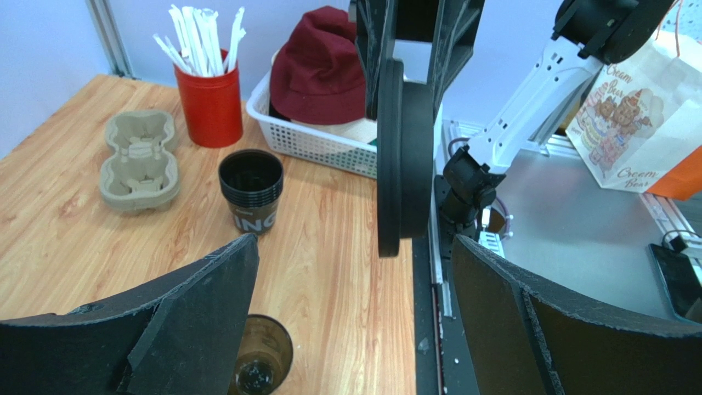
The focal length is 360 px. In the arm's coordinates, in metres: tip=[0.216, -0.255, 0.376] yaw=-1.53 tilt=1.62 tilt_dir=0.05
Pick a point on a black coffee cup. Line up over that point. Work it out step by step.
Black coffee cup: pixel (249, 169)
Spot straight below the gripper: below the picture
Offset right in the picture ≈ -0.131 m
Offset up in the picture ≈ 0.312 m
Picture right, in the arm's axes = (cos(yaw), sin(yaw)) = (cos(-1.53), sin(-1.53)) = (0.041, -0.999)
Picture up, in the arm's axes = (-sin(yaw), cos(yaw)) = (0.999, 0.041)
Move = offset right × picture right + offset up × picture up = -0.131 × (0.041, -0.999) + 0.312 × (0.999, 0.041) = (0.306, 0.144) m
Target = tip + move = (0.216, -0.255) + (0.306, 0.144) = (0.522, -0.111) m
Length of the move = √(0.306² + 0.144²) = 0.338 m
Lined up before moving (within 0.02 m)? 0.338 ≥ 0.02, so no
